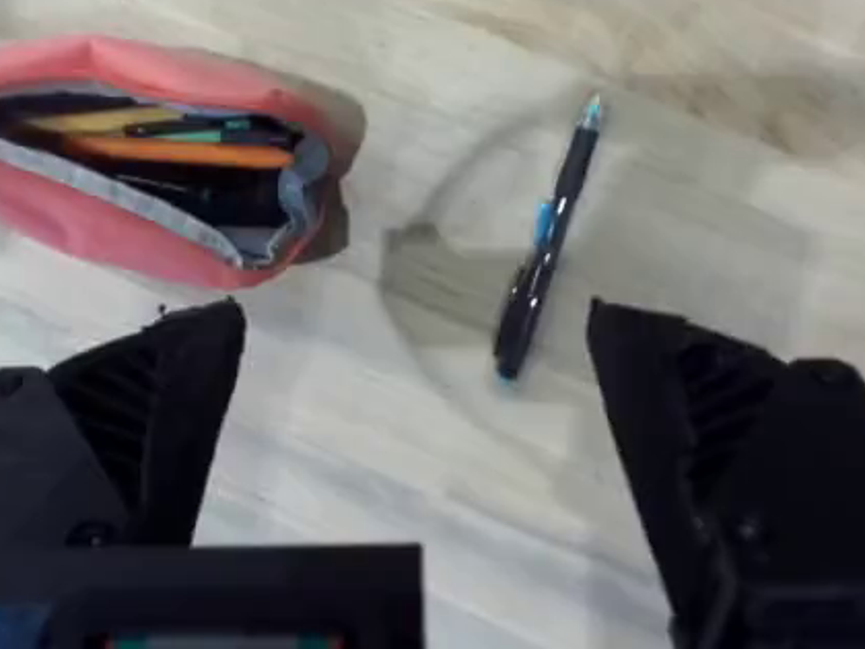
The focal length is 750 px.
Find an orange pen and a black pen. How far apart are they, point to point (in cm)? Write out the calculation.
Orange pen: pixel (165, 151), depth ≈ 34.3 cm
Black pen: pixel (544, 246), depth ≈ 36.3 cm
Gap in the image plane ≈ 18.1 cm
Depth gap = 36.3 - 34.3 = 2.0 cm
Total distance = √(gap in the image plane² + depth gap²) = √(18.1² + 2.0²) = 18.2 cm
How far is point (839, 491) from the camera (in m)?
0.11
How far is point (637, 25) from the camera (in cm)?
34.4
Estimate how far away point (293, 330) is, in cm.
39.7
